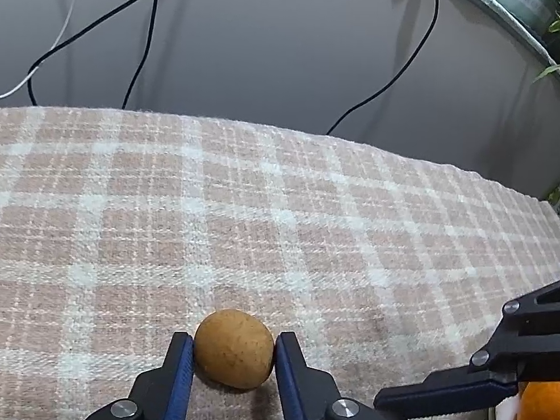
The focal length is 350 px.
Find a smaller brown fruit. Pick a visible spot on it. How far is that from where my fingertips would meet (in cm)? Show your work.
Where the fingertips would meet: pixel (234, 344), depth ≈ 13.1 cm
Smaller brown fruit: pixel (233, 345), depth ≈ 11.0 cm
Ahead = object depth - fingertip depth = 11.0 - 13.1 = -2.1 cm
Right of the fingertips ≈ 0.0 cm
Down from the fingertips ≈ -0.5 cm
Distance = sqrt(ahead^2 + right^2 + down^2) = sqrt((-2.1)^2 + 0.0^2 + (-0.5)^2) = 2.2 cm
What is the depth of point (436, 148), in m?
0.478
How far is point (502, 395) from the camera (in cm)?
9.0
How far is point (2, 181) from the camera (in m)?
0.145
